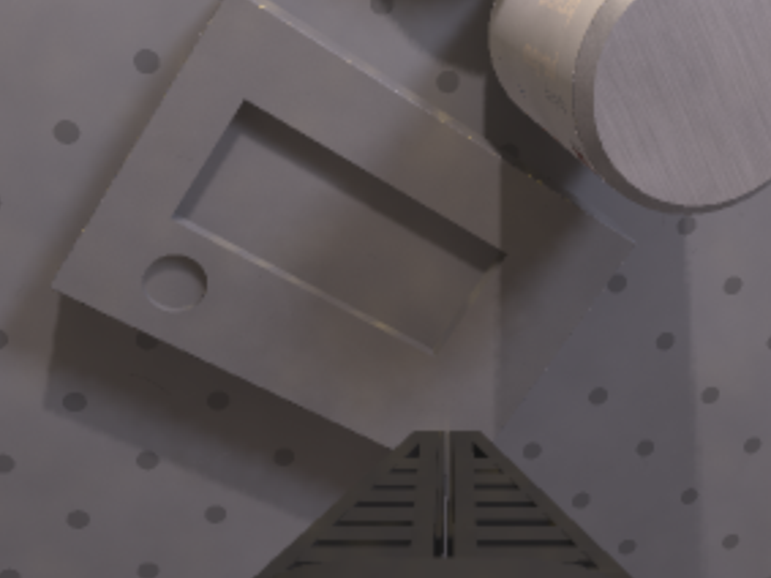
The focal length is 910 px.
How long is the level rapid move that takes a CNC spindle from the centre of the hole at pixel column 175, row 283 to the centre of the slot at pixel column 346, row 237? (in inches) 2.4
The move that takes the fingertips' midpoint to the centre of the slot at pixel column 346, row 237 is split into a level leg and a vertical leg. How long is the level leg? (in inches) 0.7
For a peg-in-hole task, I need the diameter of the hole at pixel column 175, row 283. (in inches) 0.8
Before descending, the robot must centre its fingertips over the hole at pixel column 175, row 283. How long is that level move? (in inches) 2.8
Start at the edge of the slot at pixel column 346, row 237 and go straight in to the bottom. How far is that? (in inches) 0.3
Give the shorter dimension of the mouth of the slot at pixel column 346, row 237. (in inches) 1.9
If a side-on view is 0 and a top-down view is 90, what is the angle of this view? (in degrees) 65
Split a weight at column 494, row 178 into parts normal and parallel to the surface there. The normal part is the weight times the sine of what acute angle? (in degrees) 89
